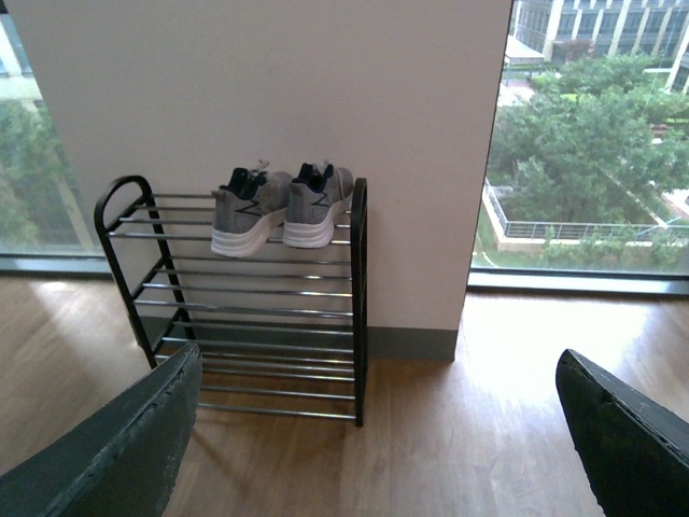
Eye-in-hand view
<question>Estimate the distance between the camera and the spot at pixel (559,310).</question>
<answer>124.5 cm</answer>
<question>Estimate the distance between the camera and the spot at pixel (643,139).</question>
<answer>111.7 cm</answer>
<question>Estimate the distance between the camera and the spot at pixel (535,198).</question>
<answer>125.5 cm</answer>
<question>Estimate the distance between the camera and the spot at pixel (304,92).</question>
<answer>68.3 cm</answer>
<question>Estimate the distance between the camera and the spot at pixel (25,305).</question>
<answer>134.8 cm</answer>
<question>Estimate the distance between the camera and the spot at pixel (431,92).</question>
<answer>66.6 cm</answer>
